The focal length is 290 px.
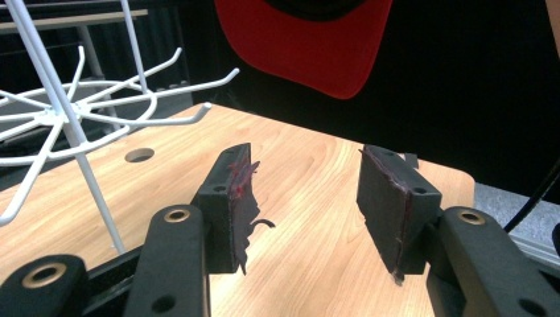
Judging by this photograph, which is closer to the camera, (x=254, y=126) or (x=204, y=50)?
(x=254, y=126)

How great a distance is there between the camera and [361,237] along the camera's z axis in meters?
0.35

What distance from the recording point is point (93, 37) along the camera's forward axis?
6.435 feet

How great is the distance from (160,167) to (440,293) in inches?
18.74

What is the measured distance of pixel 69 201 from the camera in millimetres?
406

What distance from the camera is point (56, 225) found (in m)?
0.37

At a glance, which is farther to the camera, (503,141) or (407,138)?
(407,138)

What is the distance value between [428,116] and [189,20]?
1.22m

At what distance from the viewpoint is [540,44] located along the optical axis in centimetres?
94.3

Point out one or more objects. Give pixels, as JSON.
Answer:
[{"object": "red brim", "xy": [304, 40]}]

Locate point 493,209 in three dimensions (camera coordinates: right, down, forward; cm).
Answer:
(88.7, 21.0, 118.3)

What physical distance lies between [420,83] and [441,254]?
1.27 m

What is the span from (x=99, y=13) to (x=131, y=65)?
4.284 feet

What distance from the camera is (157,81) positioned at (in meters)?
2.48

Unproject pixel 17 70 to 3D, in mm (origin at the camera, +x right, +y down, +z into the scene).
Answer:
(-1506, -507, 1636)

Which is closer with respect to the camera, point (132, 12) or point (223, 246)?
point (223, 246)

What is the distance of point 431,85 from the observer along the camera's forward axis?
3.803ft

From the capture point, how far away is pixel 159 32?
2318mm
